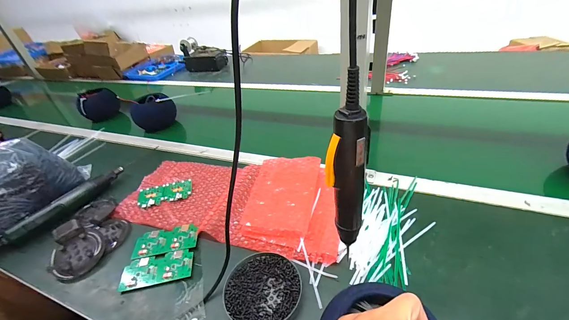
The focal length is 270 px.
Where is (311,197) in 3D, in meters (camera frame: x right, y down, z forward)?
(0.052, 0.072, 0.507)

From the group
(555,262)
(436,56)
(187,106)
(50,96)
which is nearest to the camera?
(555,262)

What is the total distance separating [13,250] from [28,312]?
0.386 meters

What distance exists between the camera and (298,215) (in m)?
0.471

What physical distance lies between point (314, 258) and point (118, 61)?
1.315 metres

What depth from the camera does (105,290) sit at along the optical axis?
442mm

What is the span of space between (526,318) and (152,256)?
0.554m

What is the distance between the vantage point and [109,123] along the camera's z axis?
100.0 cm

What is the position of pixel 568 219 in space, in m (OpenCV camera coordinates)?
(0.462, 0.097, 0.431)

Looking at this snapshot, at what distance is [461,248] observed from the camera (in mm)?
415

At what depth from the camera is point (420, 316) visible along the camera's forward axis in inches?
9.54

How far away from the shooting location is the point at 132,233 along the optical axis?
52.5 centimetres

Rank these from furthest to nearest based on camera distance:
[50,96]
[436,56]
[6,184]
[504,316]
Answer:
1. [50,96]
2. [436,56]
3. [6,184]
4. [504,316]

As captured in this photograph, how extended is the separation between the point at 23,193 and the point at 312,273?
61.0 centimetres

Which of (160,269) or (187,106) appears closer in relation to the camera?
(160,269)

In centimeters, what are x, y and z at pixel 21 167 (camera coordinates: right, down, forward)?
(-54.0, 1.5, 54.4)

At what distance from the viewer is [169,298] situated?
1.343 feet

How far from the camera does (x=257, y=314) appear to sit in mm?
362

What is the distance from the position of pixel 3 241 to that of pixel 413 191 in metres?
0.819

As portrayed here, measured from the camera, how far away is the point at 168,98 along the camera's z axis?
849mm

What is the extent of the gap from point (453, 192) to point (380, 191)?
13.7 cm

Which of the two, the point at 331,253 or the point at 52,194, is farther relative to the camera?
the point at 52,194

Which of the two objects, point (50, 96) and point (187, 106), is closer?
point (187, 106)
